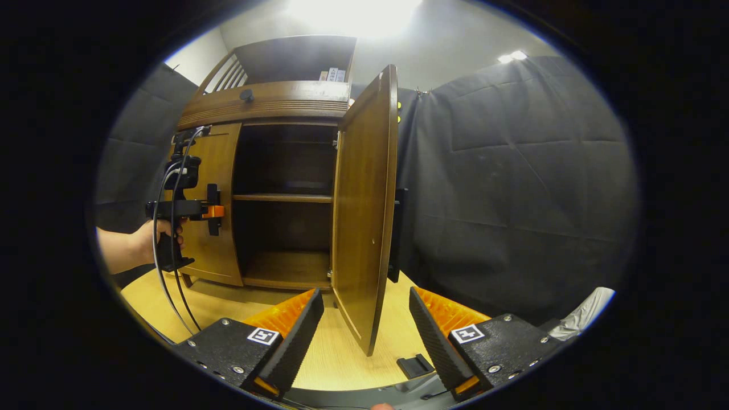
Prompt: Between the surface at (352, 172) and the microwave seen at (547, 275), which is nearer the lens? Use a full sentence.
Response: I don't see a microwave.

